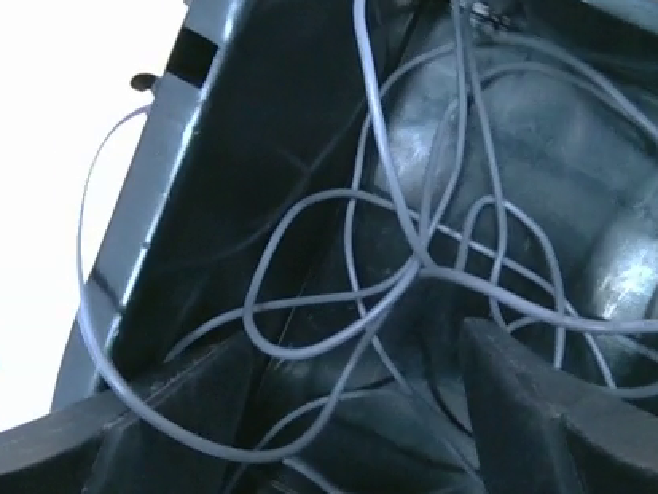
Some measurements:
Input: Pick the nearer of the black bin located at (225, 32) and the spot at (177, 337).
Output: black bin located at (225, 32)
Input: At what distance from the camera does the spot at (54, 254) appear? Give it in millimetres. Leave out the unit.
Output: 375
Input: What depth does the camera see the spot at (641, 150) at? Give it in millimetres. Leave out the unit.
Output: 177
Input: Does the spot at (198, 105) lie farther from the camera than the spot at (585, 483)? Yes or no?
Output: yes
Input: Looking at this photo, what's the depth of the spot at (606, 407)? Give it in millimetres. Leave out the unit.
Output: 87
